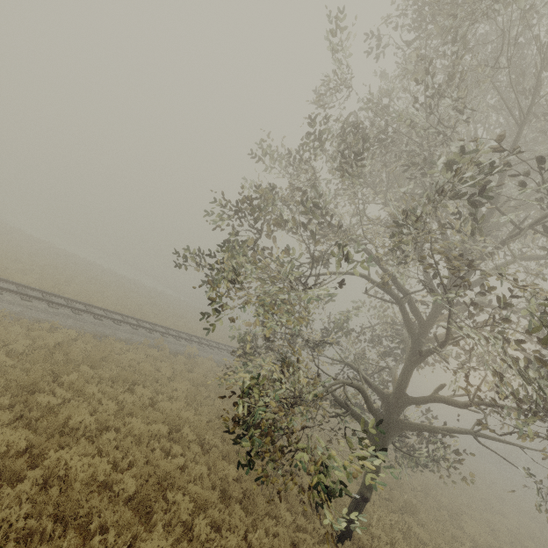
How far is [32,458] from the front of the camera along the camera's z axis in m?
5.80

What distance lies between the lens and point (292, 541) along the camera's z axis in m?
7.46

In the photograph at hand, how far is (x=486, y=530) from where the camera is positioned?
13334 millimetres

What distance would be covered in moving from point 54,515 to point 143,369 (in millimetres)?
6967

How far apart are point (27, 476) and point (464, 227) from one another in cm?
991

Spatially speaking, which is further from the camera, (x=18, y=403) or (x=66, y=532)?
(x=18, y=403)

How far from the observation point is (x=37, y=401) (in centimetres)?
730

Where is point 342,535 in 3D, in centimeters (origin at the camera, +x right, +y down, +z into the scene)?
(201, 759, 807)

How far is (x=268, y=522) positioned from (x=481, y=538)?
451 inches

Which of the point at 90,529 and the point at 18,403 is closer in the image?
the point at 90,529

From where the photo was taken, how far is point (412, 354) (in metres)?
9.33

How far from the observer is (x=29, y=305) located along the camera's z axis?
1273 centimetres

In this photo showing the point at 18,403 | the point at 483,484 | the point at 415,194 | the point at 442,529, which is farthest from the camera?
the point at 483,484

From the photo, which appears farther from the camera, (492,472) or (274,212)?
(492,472)

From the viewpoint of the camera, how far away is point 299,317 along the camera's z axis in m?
5.79

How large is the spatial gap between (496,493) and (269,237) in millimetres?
30168

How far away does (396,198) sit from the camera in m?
10.9

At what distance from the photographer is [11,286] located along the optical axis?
1381cm

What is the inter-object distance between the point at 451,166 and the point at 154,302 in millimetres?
31469

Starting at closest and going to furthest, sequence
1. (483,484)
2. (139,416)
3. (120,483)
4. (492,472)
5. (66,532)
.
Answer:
(66,532)
(120,483)
(139,416)
(483,484)
(492,472)

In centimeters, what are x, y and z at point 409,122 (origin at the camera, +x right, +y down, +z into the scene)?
(296, -330, 613)
